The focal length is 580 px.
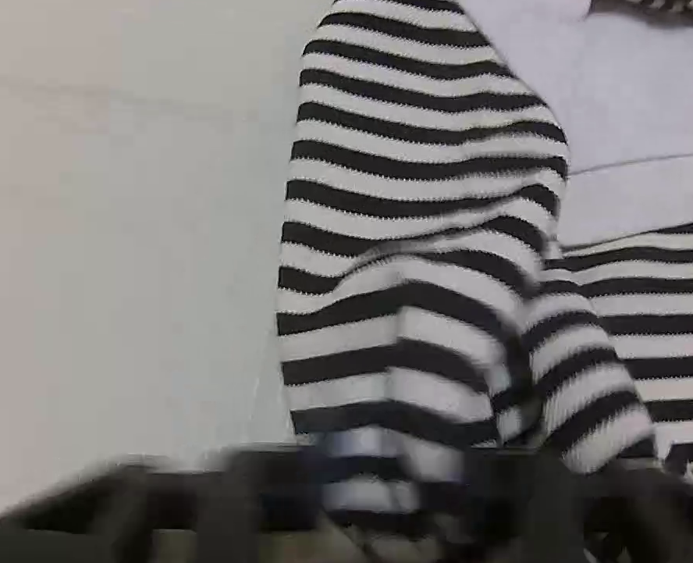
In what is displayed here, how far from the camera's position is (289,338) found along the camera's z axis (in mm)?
185

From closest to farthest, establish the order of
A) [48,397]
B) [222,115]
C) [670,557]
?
1. [670,557]
2. [48,397]
3. [222,115]

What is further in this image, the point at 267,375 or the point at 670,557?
the point at 267,375

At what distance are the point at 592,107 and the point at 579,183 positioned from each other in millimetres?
43

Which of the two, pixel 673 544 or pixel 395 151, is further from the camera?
pixel 395 151

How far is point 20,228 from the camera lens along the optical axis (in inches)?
7.76

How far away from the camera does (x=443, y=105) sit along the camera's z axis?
206mm

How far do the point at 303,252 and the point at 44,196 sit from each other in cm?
10.6

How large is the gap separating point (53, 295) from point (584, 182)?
20.1cm

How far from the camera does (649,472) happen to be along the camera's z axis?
0.283 ft

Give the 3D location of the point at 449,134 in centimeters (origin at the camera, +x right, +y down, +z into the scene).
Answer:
(3.6, -5.2, 20.1)

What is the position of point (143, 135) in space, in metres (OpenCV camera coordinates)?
(-0.081, -0.057, 0.216)

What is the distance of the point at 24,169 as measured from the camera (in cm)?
20.6

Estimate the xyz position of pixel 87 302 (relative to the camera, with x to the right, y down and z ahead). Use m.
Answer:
(-0.091, 0.007, 0.190)

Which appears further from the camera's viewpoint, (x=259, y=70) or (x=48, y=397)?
(x=259, y=70)

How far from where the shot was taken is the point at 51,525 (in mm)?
74

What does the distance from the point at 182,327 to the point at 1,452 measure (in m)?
0.080

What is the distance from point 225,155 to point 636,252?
0.159m

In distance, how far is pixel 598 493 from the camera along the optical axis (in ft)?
0.271

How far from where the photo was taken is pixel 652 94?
9.05 inches

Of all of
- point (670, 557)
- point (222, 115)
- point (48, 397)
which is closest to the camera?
point (670, 557)

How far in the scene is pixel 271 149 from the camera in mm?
218

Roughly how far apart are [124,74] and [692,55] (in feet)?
0.903
